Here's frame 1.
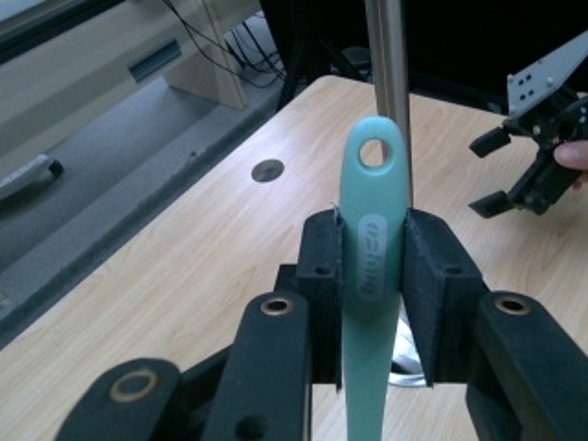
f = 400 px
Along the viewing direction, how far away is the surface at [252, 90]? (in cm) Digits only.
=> 189.2
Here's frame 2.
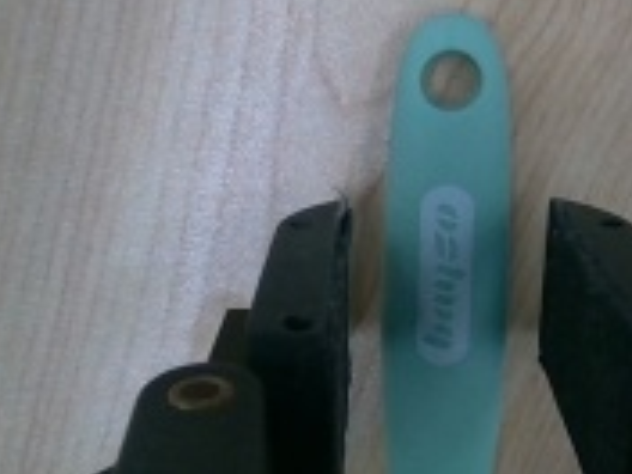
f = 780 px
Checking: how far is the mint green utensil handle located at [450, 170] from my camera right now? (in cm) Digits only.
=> 10.4
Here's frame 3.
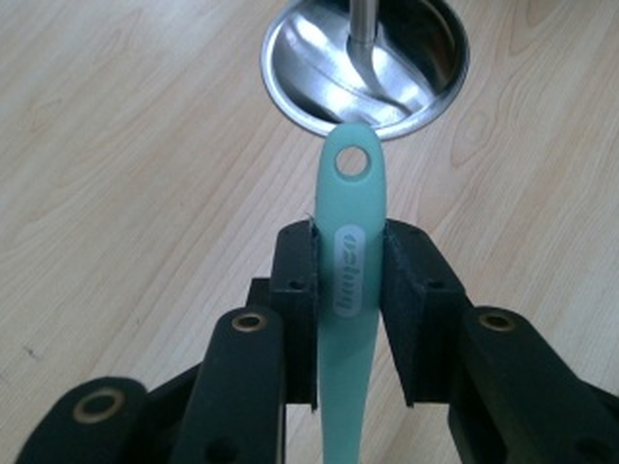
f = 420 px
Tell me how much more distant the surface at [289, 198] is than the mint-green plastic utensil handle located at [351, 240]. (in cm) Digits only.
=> 17.2
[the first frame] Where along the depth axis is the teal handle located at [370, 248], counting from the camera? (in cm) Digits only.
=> 10.7
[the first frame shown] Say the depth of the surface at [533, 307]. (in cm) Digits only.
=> 6.6
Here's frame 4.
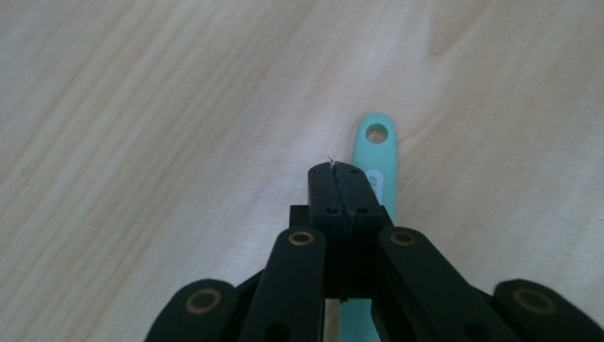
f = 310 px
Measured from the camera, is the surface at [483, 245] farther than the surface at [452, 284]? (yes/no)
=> yes
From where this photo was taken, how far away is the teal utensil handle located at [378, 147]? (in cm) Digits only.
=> 11.6
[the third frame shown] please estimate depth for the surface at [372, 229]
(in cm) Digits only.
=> 10.3
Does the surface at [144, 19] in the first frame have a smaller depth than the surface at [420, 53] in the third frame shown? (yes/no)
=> no
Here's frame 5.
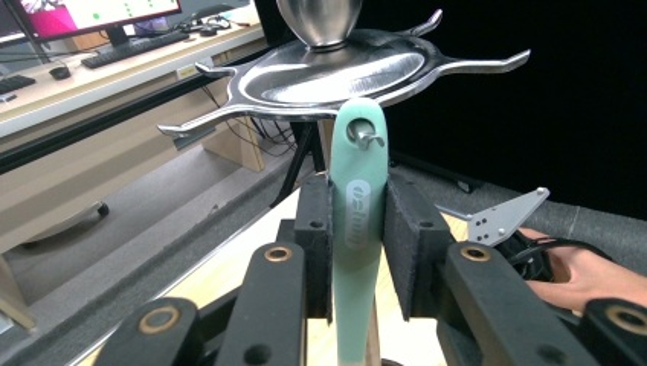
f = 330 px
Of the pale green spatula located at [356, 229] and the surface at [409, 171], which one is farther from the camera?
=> surface at [409, 171]
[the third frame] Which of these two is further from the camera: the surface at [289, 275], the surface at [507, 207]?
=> surface at [507, 207]
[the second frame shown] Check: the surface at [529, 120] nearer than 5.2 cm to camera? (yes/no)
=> no
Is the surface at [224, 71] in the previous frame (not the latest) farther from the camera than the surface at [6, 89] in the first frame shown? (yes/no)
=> no
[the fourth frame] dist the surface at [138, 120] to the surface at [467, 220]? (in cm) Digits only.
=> 13.8
